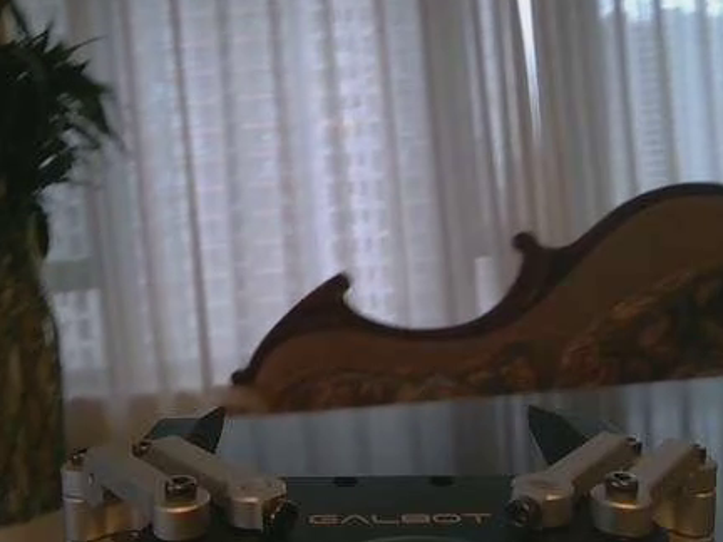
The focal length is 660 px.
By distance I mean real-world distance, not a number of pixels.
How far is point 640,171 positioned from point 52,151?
208.6cm

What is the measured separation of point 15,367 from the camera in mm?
1739

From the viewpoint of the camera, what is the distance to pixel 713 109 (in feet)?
8.451

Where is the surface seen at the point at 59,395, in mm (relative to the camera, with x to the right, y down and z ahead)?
(-839, 346, 1801)

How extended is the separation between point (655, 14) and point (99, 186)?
2237 millimetres

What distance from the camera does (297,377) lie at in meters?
1.698

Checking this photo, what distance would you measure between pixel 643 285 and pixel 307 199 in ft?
3.997

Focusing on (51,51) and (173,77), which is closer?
(51,51)

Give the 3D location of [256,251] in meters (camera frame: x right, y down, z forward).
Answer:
(-0.398, -0.073, 2.491)

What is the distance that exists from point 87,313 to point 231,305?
55.5 centimetres

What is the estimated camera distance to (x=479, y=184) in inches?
99.62

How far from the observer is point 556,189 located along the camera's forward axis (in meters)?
2.553

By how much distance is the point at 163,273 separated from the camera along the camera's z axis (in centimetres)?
248.0

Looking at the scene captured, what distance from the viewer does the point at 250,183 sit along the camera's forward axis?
2481 millimetres

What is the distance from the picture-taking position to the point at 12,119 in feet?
5.472

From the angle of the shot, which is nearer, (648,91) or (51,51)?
(51,51)

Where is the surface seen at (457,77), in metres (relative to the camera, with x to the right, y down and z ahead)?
(0.364, -0.736, 2.513)

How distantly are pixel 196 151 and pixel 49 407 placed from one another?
1108 millimetres

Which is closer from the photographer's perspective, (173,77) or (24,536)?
(24,536)

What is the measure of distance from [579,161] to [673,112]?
1.362 ft

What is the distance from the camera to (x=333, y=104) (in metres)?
2.487
